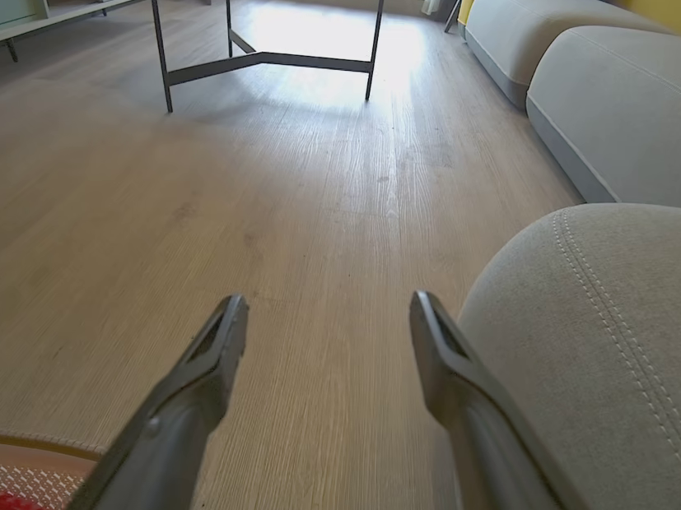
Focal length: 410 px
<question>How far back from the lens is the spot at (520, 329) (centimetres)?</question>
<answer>Roughly 30.6 centimetres.</answer>
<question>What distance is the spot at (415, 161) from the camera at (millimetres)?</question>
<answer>It's about 1123 millimetres away.</answer>
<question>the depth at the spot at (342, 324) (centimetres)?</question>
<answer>The depth is 65.6 centimetres.</answer>
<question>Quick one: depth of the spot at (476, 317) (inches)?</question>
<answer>It's about 15.1 inches away.</answer>
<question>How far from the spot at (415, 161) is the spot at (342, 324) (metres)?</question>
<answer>Straight line: 0.628 metres.</answer>
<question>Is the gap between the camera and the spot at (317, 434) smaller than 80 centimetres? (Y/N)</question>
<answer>Y</answer>
